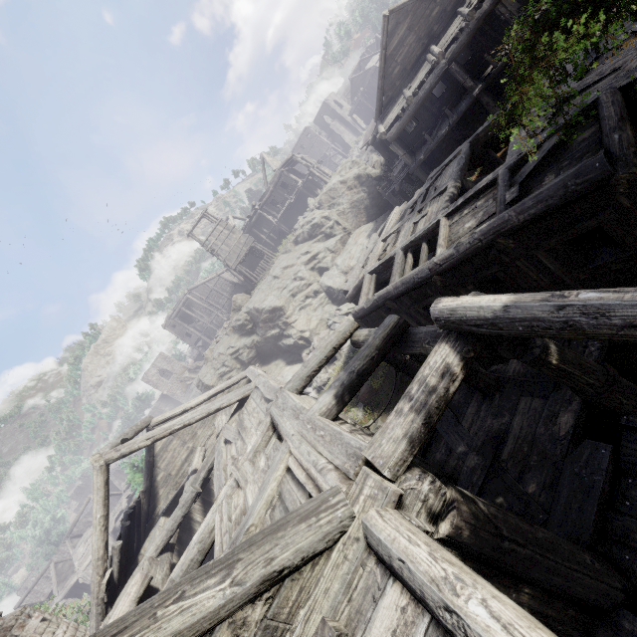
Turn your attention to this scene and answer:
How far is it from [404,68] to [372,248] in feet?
39.6

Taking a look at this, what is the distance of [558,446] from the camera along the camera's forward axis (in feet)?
15.5

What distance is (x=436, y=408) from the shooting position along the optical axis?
337cm

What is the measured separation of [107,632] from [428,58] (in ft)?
78.0

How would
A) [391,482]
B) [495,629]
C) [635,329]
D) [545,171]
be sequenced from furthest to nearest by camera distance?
[545,171]
[391,482]
[635,329]
[495,629]

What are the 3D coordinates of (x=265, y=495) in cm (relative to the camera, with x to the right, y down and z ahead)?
(-85, 282, 509)

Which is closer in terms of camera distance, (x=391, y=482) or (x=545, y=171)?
(x=391, y=482)

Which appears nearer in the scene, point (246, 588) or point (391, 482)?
point (246, 588)

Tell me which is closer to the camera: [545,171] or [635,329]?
[635,329]

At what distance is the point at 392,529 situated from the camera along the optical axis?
2.66 metres

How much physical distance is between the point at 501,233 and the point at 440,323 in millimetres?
4975

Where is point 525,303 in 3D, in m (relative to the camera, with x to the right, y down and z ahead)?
(1.83, -0.14, 2.83)

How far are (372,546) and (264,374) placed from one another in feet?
37.0

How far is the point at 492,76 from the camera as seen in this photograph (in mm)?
16328

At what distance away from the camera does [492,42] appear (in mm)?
17266

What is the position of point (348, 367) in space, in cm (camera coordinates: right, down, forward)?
(54, 87, 562)

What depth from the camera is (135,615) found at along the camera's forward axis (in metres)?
2.53

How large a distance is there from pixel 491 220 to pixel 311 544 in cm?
765

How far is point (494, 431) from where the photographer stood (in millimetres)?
5762

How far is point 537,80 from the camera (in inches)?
204

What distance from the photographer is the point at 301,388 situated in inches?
295

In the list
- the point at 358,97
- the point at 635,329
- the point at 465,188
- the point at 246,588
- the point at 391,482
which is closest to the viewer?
the point at 635,329

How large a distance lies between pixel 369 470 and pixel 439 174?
1360 cm
